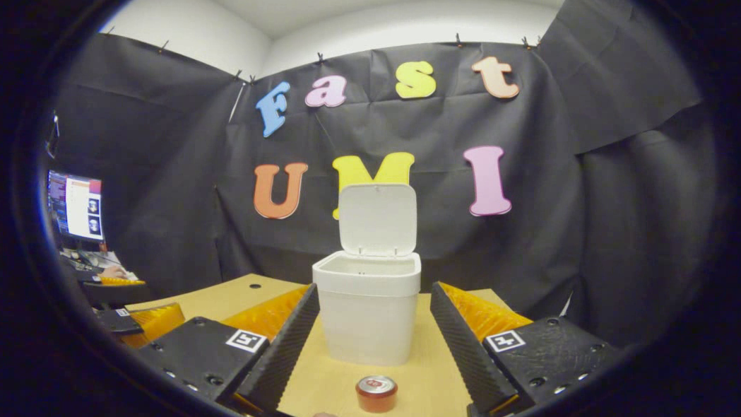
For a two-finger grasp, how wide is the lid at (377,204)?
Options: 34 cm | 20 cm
20 cm
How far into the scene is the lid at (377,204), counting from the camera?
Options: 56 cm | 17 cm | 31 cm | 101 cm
56 cm
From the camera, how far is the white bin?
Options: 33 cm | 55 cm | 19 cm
55 cm
